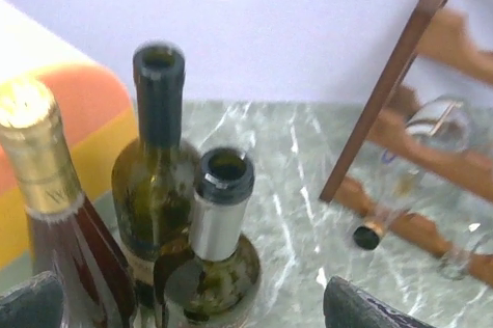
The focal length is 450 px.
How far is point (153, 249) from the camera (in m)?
0.355
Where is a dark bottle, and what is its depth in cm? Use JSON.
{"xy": [155, 166], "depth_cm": 30.8}
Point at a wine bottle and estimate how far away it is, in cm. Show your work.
Location: (75, 250)
Endpoints: (29, 239), (98, 214)
Apparent span = √((98 − 29)² + (239 − 214)²) = 73 px
Real span ≈ 4.0 cm
Depth = focal length × real span / apparent span = 450 × 4.0 / 73 = 24.7 cm
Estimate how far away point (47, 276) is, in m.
0.135
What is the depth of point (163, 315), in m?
0.321
